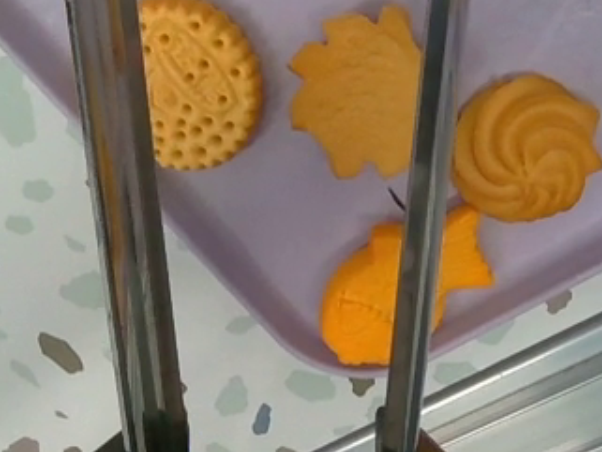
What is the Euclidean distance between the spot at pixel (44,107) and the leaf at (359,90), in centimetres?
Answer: Approximately 10.0 cm.
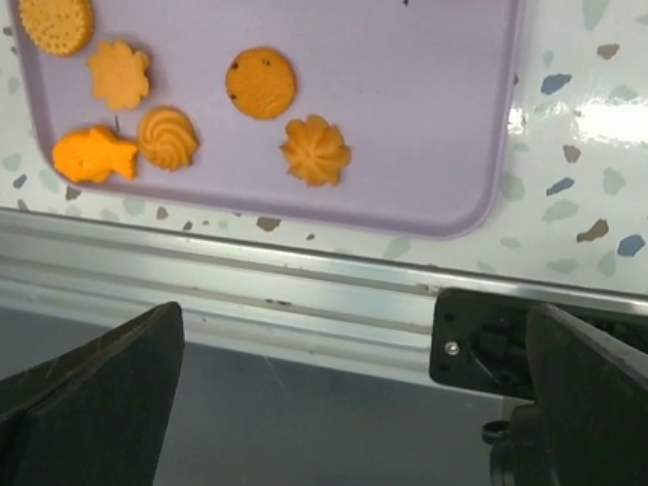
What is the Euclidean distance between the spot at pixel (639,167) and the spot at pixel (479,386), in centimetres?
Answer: Approximately 17.0 cm.
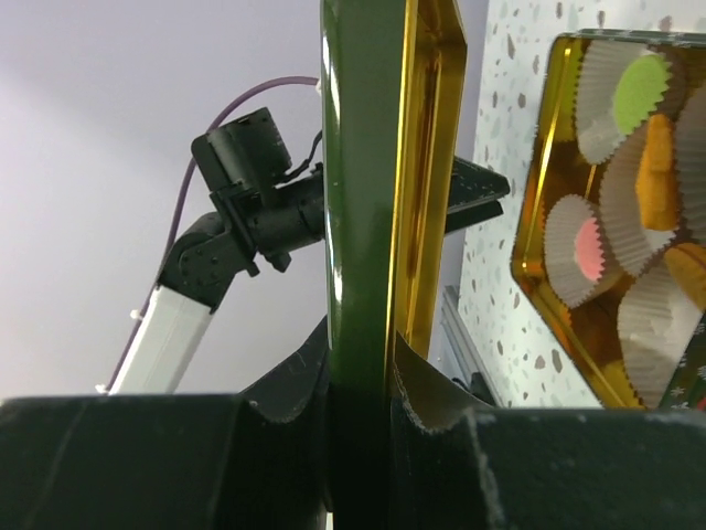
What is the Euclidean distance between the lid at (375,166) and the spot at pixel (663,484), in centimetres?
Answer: Approximately 6.4 cm.
